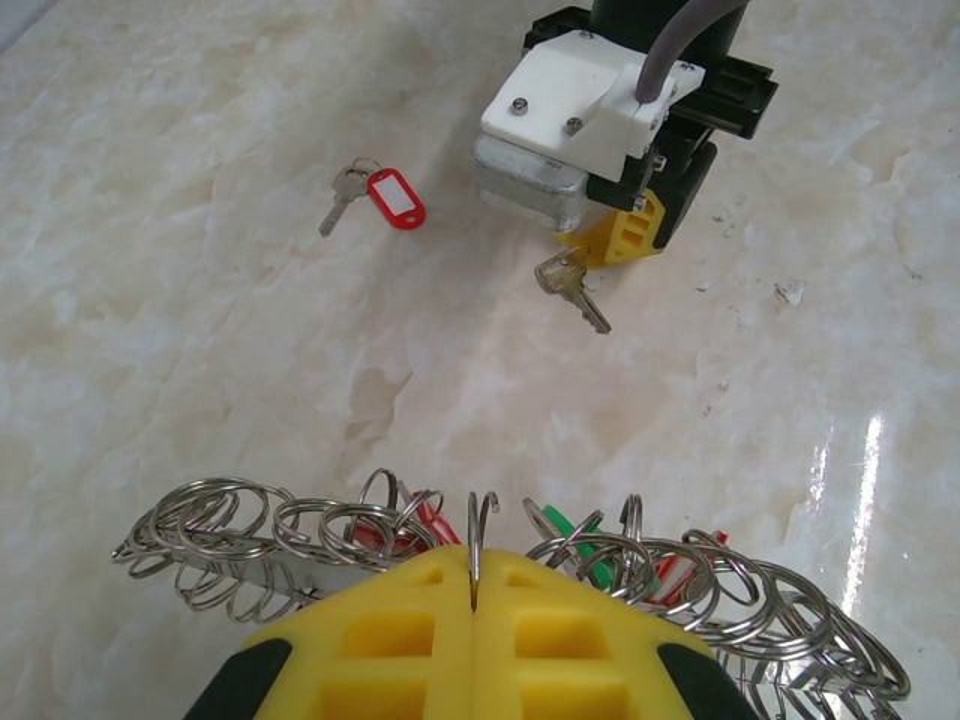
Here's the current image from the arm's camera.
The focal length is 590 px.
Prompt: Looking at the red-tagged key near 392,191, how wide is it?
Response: 2.2 cm.

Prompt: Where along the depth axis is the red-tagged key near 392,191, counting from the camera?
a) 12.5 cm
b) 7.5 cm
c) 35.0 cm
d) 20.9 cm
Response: c)

